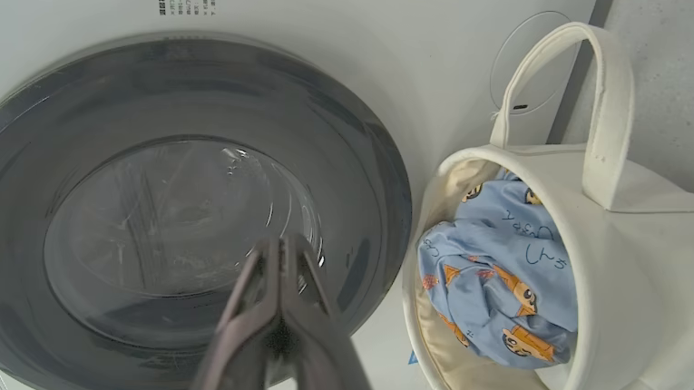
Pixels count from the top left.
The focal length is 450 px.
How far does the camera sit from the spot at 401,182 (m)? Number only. 0.439
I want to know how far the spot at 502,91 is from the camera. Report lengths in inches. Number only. 18.6
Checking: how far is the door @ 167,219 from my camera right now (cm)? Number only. 44.6
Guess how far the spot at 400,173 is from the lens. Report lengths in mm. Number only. 433
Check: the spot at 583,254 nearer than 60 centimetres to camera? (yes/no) Yes
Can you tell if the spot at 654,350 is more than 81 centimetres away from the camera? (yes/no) No
